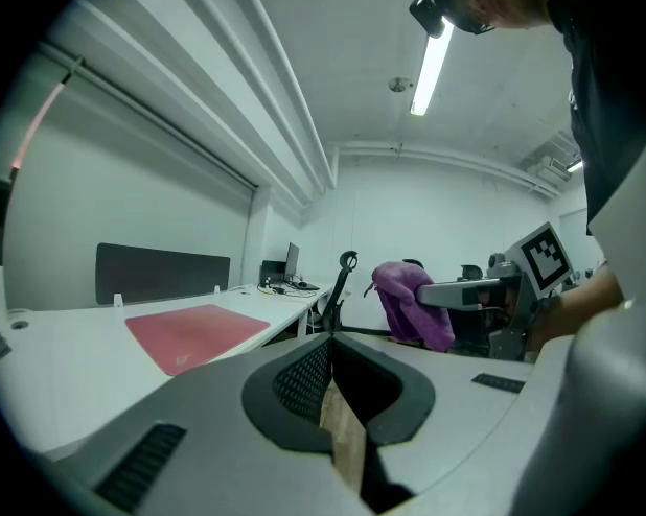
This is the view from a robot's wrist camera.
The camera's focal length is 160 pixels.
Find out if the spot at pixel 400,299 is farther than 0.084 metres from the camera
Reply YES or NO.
YES

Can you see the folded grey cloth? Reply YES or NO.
NO

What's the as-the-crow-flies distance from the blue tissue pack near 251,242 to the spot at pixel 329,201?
I don't see the blue tissue pack anywhere in the frame.

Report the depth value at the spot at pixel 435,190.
Around 2.14 metres

